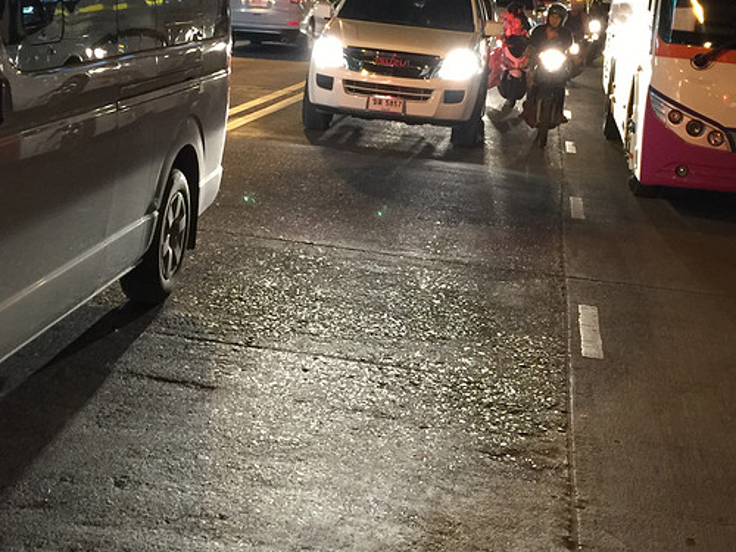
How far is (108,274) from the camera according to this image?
6.11 meters

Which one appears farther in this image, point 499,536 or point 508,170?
point 508,170

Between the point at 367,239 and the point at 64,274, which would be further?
the point at 367,239

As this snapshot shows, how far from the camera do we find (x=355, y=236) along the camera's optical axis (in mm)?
9367

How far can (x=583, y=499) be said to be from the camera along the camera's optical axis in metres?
5.10

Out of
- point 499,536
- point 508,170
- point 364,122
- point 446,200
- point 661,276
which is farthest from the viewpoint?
point 364,122

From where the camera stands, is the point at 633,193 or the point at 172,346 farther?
the point at 633,193

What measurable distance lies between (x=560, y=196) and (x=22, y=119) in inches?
308

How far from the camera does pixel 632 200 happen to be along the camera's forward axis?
12058mm

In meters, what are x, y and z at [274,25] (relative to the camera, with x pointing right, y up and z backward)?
(-1.85, 4.93, -25.94)

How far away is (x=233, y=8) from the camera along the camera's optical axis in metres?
26.2

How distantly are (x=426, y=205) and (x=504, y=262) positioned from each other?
2060 mm

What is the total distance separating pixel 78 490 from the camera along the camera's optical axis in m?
4.75

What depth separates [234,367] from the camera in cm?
626

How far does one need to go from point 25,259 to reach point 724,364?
377cm

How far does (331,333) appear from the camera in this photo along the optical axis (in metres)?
6.95

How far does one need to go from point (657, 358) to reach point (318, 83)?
25.6 ft

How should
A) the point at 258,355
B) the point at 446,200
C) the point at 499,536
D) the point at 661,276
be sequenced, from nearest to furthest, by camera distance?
the point at 499,536 → the point at 258,355 → the point at 661,276 → the point at 446,200

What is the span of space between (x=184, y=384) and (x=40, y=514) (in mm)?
1478

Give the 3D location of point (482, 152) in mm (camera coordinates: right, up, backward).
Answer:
(1262, 1368, -14670)

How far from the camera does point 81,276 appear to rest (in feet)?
18.6

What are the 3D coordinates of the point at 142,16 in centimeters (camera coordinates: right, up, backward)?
(-108, 123, -625)

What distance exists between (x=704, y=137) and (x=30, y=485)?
739 centimetres
